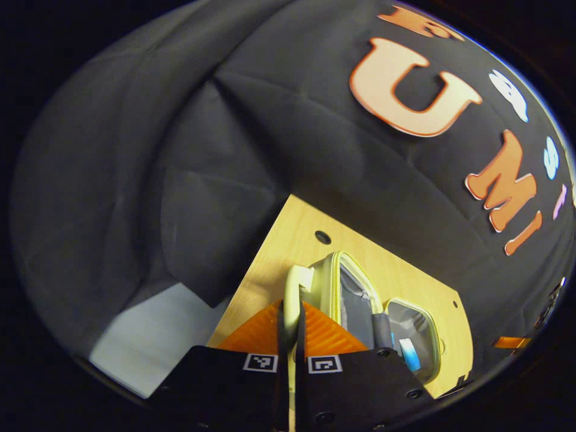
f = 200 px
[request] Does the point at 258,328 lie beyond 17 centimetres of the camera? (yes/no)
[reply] No
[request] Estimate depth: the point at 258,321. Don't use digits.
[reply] Ten centimetres
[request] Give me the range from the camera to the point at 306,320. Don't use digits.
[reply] Ten centimetres
